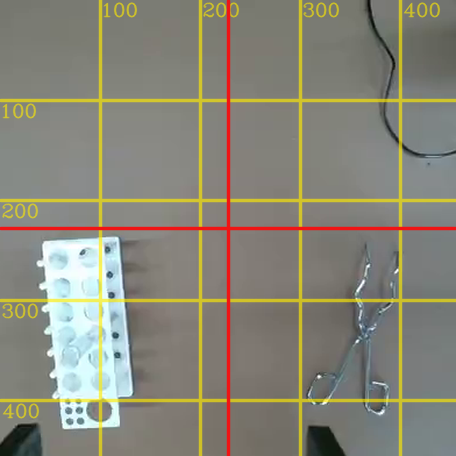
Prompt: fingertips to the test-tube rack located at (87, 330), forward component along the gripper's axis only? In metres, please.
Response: 0.359 m forward.

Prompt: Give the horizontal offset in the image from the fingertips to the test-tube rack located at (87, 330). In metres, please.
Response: Probably 0.128 m to the left.

